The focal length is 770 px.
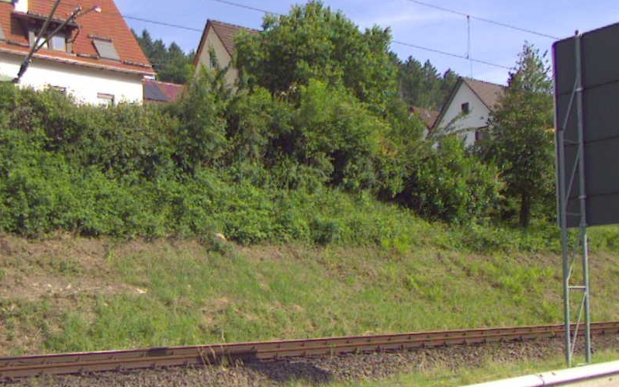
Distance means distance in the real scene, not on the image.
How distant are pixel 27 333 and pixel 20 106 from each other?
31.4ft

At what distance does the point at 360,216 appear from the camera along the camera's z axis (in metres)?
28.8

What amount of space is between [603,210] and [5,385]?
8.69 metres

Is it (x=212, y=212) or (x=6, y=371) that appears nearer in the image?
(x=6, y=371)

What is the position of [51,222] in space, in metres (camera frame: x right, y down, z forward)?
(-7.15, 0.74, 20.64)

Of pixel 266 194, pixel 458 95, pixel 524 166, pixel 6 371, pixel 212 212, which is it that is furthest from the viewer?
pixel 458 95

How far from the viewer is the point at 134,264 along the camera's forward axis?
2075 centimetres

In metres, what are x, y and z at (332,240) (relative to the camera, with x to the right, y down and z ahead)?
(0.73, 1.59, 27.33)

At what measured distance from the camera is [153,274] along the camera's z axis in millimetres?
20434

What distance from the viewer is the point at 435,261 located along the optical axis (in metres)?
29.0

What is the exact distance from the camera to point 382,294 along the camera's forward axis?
24941mm

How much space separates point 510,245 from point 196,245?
15592mm

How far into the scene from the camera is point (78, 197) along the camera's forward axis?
71.3ft

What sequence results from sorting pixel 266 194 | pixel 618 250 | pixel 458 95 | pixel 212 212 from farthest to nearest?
pixel 458 95
pixel 618 250
pixel 266 194
pixel 212 212

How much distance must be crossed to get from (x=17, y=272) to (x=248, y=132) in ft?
38.1

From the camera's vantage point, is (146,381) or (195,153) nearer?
(146,381)

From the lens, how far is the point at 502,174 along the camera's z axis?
115 ft

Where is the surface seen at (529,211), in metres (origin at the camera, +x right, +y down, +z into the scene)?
(9.38, 0.87, 36.39)

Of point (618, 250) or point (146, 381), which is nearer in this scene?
point (146, 381)

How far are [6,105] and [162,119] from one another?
17.1ft

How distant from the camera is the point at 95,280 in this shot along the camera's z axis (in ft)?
62.8

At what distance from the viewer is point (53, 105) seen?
23.4 metres

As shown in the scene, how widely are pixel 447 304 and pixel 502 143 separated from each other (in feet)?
40.5
